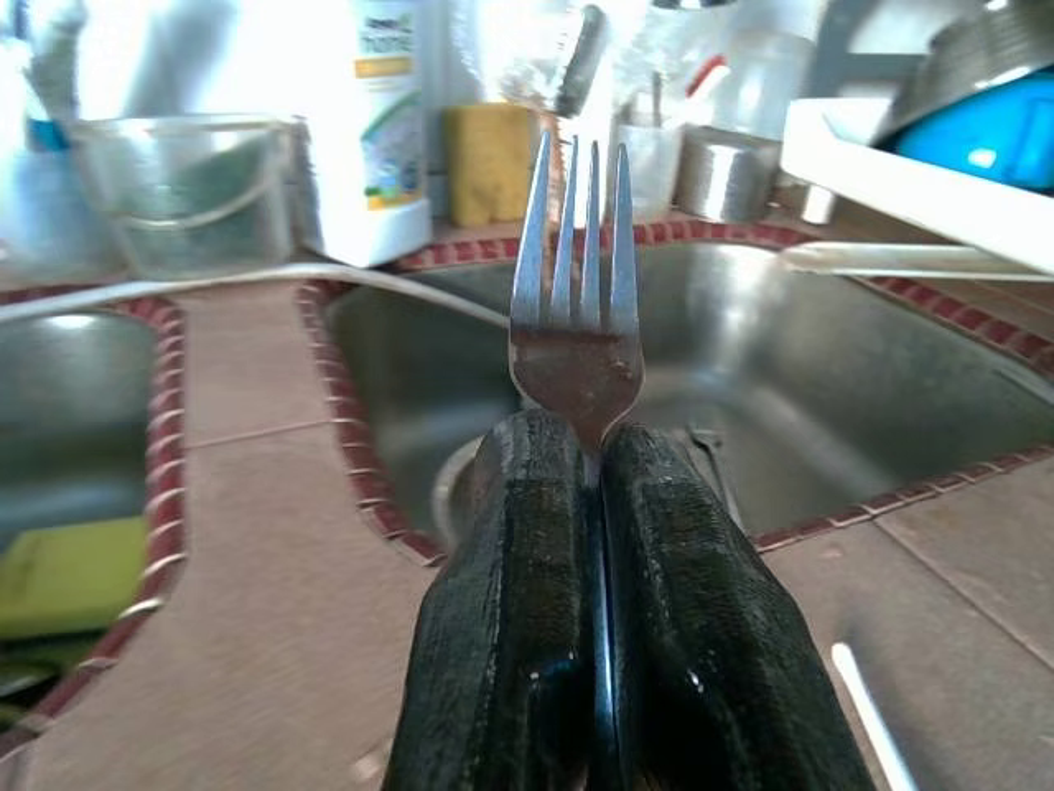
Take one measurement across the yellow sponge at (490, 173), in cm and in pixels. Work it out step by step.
True span ≈ 8.8 cm
Edge pixels: (490, 104), (490, 221)
Span in pixels = 221 − 104 = 117 px
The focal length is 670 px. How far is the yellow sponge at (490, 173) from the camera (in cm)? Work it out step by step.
Depth = focal length × true span ÷ span in pixels = 670 × 8.8 ÷ 117 = 50.4 cm
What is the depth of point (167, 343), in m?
0.366
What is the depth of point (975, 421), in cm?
43.6
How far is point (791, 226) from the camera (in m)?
0.587
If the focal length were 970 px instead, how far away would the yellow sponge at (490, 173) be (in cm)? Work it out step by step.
Depth = focal length × true span ÷ span in pixels = 970 × 8.8 ÷ 117 = 73.0 cm
